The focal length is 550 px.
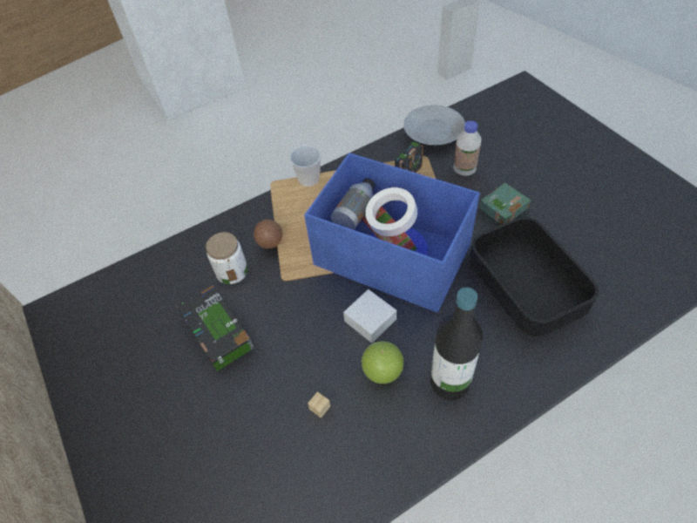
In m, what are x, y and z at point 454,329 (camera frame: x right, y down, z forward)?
(0.168, 0.107, 0.880)

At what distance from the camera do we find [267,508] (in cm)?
95.0

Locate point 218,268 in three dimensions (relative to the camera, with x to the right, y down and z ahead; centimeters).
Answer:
(-28.0, 1.4, 118.8)

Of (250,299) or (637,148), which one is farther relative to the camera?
(637,148)

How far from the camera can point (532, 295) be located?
1.17 metres

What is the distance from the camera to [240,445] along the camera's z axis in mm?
1018

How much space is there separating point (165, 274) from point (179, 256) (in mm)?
54

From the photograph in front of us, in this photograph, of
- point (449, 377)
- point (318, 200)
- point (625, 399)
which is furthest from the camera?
point (625, 399)

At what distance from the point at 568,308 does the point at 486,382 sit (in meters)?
0.25

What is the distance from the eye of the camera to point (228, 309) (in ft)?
3.77

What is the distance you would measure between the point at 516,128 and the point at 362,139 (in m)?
1.50

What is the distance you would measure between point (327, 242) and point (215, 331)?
0.954 ft

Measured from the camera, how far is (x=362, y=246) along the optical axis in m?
1.11

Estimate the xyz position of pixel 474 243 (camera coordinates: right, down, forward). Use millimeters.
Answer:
(273, -39, 1200)

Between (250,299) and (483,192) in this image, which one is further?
(483,192)

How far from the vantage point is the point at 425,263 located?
3.445ft

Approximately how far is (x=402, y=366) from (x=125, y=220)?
2.04m

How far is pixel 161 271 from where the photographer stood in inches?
50.14

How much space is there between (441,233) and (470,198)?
0.489ft

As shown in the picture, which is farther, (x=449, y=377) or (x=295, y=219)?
(x=295, y=219)

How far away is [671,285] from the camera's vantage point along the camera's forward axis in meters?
1.17

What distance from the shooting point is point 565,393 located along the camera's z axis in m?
1.04

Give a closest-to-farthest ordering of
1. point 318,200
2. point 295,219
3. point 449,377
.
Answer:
point 449,377 → point 318,200 → point 295,219
